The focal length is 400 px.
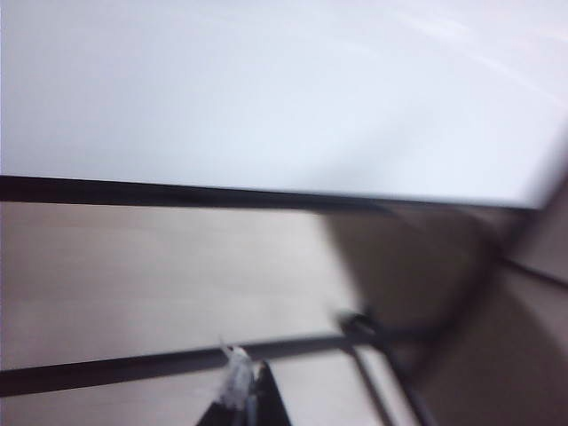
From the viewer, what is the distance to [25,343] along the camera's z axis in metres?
1.008

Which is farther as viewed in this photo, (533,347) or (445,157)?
(533,347)

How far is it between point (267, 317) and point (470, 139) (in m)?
0.875

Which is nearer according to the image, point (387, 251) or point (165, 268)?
point (165, 268)

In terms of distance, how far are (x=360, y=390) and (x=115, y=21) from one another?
107.4cm

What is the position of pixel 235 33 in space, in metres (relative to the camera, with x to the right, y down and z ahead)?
(-0.054, -0.174, 0.389)

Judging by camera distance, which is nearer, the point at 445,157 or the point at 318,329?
the point at 445,157

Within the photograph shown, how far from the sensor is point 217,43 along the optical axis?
1.280ft

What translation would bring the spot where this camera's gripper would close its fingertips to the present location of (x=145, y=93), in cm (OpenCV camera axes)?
(-13.5, -15.7, 30.4)

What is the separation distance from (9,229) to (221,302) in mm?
719

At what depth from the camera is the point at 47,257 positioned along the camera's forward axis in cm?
123.9

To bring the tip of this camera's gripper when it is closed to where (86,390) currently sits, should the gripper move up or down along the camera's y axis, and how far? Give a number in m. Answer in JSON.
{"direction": "down", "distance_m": 0.379}

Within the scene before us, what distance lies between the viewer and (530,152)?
62.2cm

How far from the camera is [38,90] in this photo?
36.9 centimetres

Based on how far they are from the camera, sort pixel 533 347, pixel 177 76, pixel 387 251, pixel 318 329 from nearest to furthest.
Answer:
pixel 177 76
pixel 318 329
pixel 533 347
pixel 387 251

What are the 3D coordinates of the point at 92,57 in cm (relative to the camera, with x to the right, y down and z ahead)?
(-17.9, -14.1, 36.5)

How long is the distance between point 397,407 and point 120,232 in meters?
1.037

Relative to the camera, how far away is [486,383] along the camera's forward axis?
4.086 ft

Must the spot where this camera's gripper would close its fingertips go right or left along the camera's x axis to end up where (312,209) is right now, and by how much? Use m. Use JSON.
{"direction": "right", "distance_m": 0.038}

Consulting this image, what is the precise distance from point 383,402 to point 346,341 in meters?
0.416

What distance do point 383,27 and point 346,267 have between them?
1183 mm

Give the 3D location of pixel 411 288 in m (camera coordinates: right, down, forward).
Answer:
(0.453, 0.283, 1.525)

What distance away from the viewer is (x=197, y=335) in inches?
45.22

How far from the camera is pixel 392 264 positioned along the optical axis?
1.612 meters

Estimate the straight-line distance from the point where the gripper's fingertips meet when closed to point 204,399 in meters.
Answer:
1.026

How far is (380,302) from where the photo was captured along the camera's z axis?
1.427 metres

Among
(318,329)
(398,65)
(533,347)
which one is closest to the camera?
(398,65)
